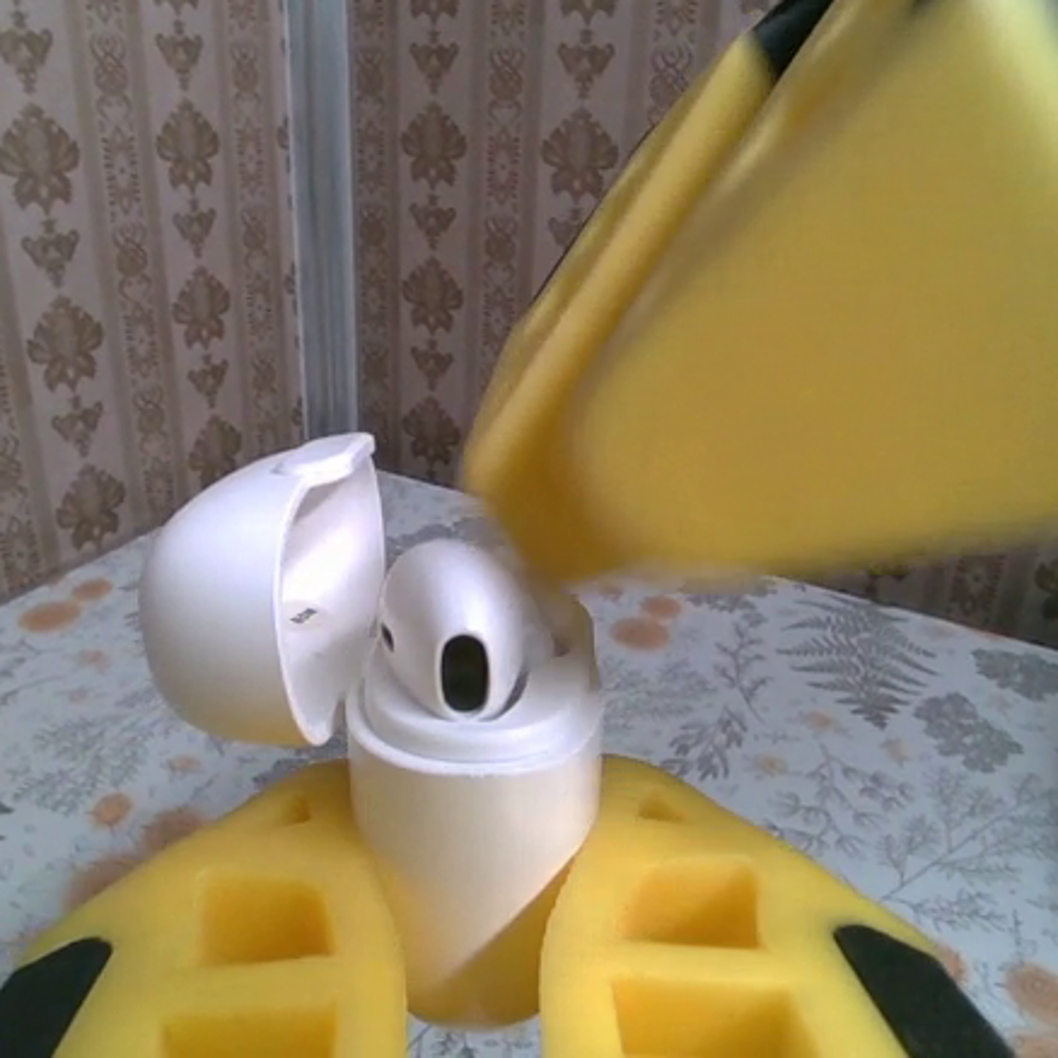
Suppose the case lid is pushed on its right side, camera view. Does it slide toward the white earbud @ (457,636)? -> No
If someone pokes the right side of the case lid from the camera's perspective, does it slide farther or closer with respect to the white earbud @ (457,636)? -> Farther
